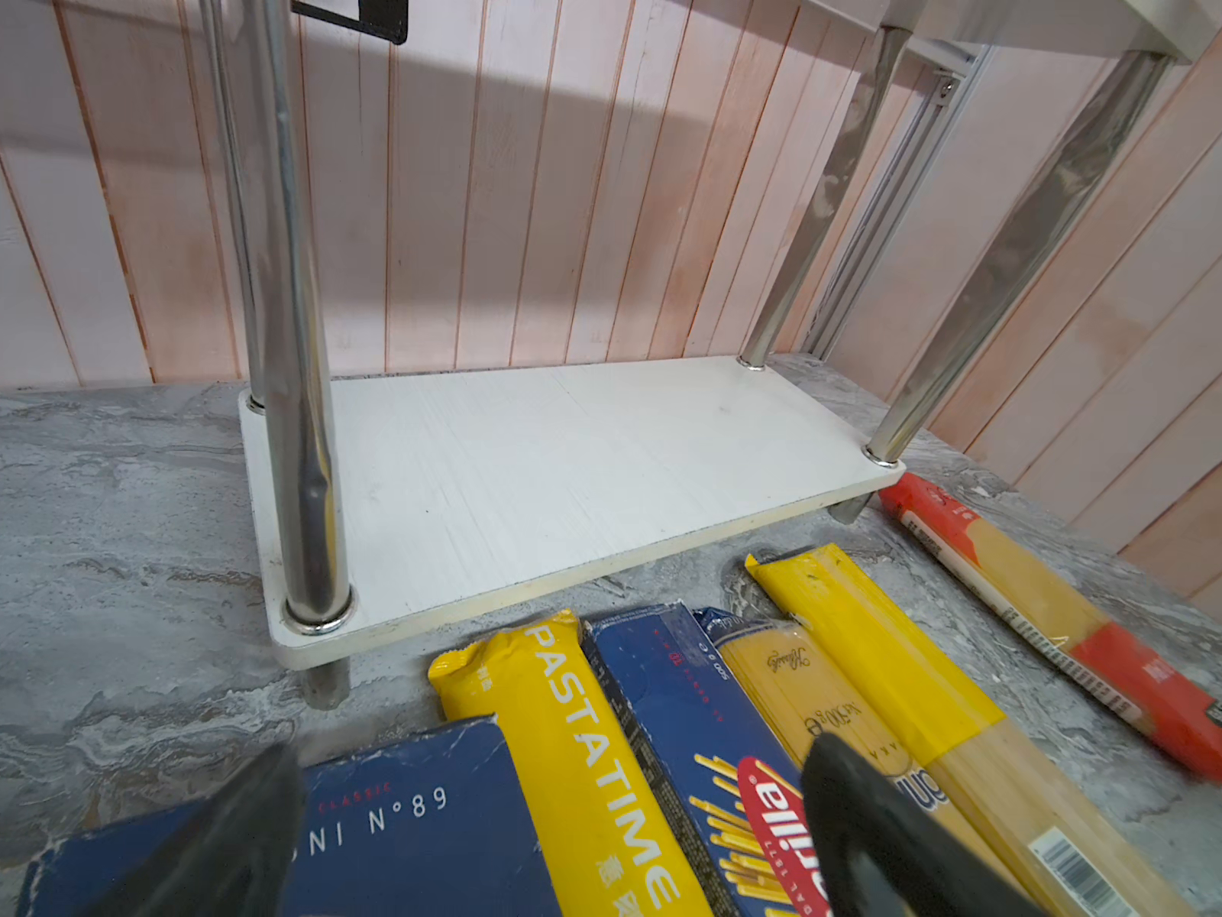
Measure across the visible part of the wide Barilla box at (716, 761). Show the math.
Actual span ~ 6.7 cm
Endpoints: (654, 793), (773, 734)
Span in the image = sqrt((773 - 654)**2 + (793 - 734)**2) = 133 px
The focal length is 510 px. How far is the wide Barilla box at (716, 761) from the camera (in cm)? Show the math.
Depth = focal length * actual span / span in the image = 510 * 6.7 / 133 = 25.7 cm
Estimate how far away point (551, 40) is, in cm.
45.2
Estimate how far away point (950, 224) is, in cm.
70.5
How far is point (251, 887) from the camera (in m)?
0.078
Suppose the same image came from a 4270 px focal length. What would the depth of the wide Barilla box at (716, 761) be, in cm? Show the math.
Depth = focal length * actual span / span in the image = 4270 * 6.7 / 133 = 215.1 cm
